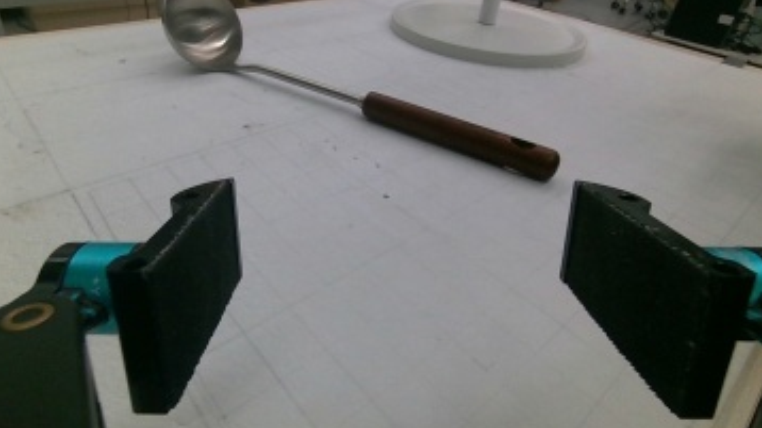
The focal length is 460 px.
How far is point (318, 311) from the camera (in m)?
0.177
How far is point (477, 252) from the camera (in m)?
0.212
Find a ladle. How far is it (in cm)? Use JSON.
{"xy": [203, 26], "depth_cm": 35.7}
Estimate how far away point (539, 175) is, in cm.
26.3
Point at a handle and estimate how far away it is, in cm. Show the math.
Location: (494, 147)
Edges: (362, 103), (556, 168)
Size in pixels = √((556 - 362)² + (168 - 103)²) = 205 px
Physical size ≈ 12.6 cm
Depth = focal length · physical size / size in pixels = 460 · 12.6 / 205 = 28.3 cm
